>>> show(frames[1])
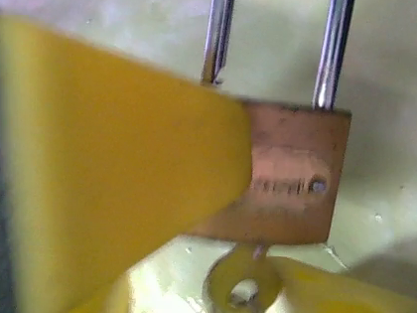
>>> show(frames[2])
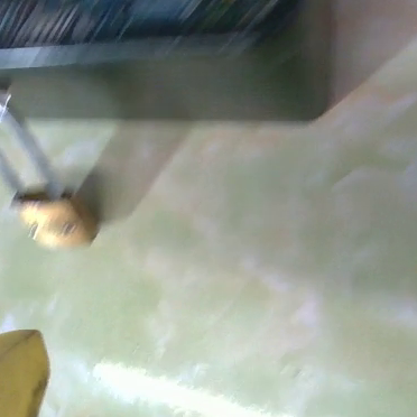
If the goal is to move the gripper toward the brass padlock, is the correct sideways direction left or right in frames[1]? right
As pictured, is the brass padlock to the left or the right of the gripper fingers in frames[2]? left
